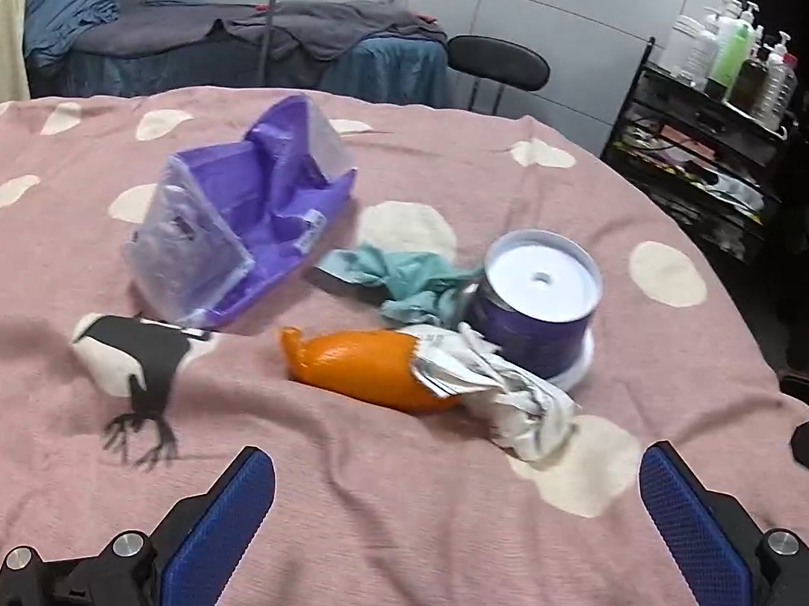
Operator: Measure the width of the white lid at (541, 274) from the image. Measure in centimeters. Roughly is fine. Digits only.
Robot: 6
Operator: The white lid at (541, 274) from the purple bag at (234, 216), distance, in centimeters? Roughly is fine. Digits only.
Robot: 16
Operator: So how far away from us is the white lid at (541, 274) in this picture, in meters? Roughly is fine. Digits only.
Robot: 0.25
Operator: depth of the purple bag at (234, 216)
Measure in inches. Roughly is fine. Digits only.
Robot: 8
